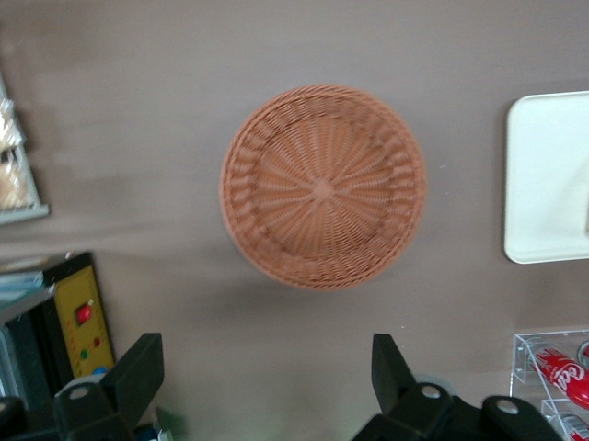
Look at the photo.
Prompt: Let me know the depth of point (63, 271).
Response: About 49.2 centimetres

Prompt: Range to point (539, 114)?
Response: About 54.7 centimetres

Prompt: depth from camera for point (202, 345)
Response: About 60.5 centimetres

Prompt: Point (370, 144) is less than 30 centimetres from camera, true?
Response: No

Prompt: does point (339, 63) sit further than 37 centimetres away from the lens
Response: Yes

